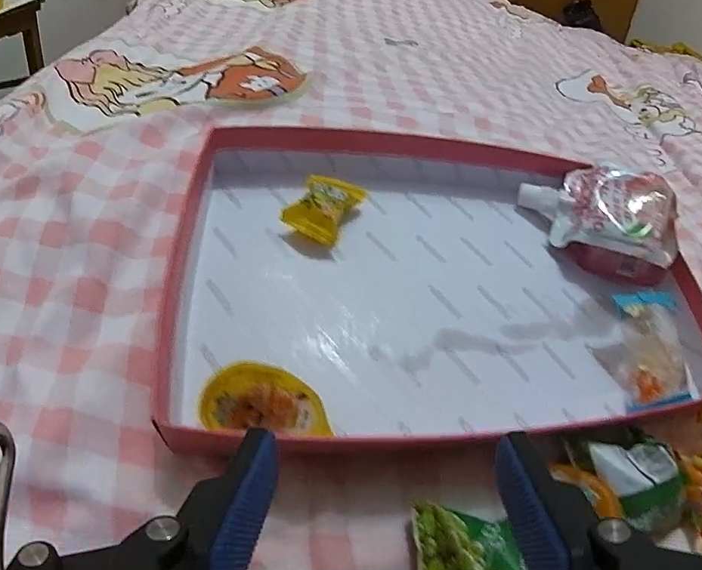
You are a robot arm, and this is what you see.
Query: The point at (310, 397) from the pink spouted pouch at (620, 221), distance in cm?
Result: 19.6
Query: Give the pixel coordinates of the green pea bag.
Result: (471, 565)
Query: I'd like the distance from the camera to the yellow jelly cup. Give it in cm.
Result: 15.8
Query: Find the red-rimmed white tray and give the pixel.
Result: (192, 227)
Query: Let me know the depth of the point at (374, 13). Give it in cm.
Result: 77.1
